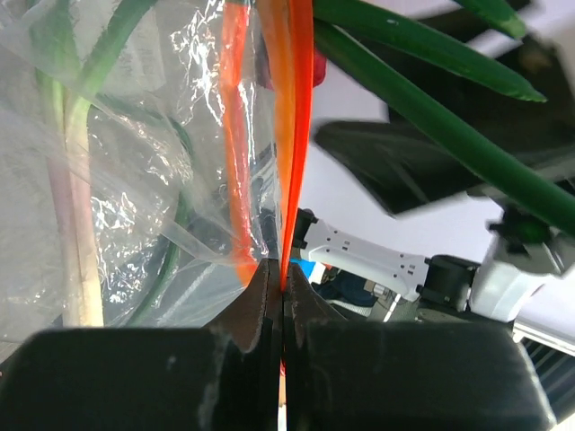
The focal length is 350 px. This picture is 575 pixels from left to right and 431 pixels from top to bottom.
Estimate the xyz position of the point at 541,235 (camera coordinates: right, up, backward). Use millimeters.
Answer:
(195, -14, -270)

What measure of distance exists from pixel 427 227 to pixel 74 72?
0.810 meters

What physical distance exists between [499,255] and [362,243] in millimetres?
235

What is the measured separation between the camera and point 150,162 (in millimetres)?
299

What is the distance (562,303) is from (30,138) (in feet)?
3.639

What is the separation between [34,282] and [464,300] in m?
0.508

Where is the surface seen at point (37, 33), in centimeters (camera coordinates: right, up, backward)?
(-16.4, 12.0, -22.8)

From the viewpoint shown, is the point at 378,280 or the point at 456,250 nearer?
the point at 378,280

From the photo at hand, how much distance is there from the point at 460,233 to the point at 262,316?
0.876 metres

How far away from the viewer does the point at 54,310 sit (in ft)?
1.067

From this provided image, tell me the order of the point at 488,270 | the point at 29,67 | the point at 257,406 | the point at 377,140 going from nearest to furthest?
the point at 257,406 < the point at 377,140 < the point at 29,67 < the point at 488,270

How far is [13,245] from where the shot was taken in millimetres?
266

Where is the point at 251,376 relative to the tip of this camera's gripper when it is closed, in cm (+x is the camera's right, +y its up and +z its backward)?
(-0.2, -0.6, 9.6)

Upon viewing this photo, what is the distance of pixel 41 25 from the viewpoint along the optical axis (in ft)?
0.749

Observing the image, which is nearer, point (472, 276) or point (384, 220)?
point (472, 276)

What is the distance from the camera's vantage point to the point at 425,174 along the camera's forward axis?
193mm

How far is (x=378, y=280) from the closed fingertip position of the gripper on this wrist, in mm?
419

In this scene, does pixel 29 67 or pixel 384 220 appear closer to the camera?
pixel 29 67

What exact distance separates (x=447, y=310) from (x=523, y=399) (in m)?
0.520

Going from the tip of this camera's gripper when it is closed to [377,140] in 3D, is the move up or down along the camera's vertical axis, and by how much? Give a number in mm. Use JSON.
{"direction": "up", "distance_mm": 56}

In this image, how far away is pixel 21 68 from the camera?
0.230 meters

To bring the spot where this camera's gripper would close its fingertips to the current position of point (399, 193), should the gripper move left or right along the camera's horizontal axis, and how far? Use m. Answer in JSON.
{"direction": "right", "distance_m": 0.068}

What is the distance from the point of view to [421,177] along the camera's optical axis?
195mm

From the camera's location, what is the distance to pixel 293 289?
100mm

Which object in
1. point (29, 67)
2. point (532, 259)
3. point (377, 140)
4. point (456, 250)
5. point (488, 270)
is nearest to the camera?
point (377, 140)

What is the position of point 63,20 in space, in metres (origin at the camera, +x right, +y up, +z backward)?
(-0.154, 0.135, -0.238)

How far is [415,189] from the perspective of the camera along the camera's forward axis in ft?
0.664
